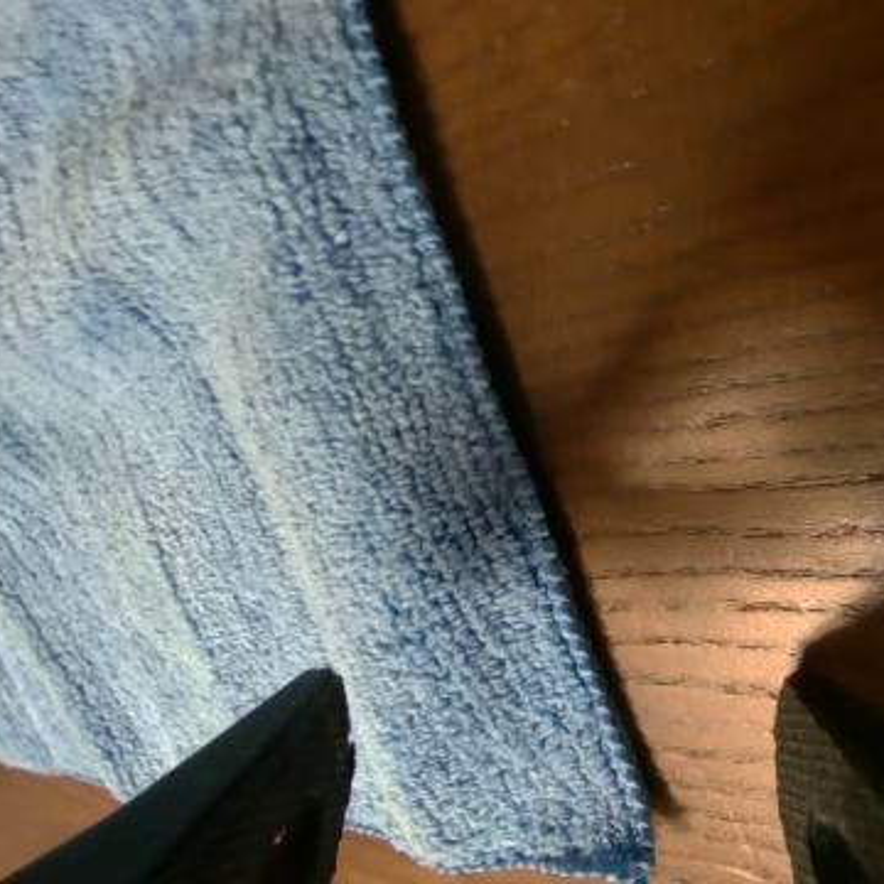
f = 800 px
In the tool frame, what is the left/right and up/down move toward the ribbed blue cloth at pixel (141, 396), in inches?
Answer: 3 to the left, 1 up
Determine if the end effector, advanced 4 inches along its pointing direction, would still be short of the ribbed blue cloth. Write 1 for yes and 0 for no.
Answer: 0
